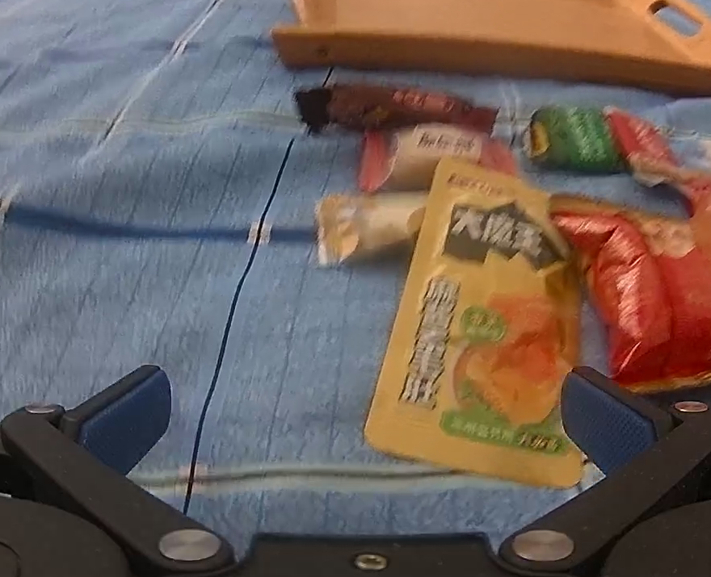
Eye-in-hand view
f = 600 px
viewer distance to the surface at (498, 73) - 0.352 meters
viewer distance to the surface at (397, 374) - 0.182 meters
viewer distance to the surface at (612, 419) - 0.108 meters
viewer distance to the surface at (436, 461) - 0.164 meters
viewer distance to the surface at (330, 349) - 0.191 meters
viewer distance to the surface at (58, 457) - 0.078 meters
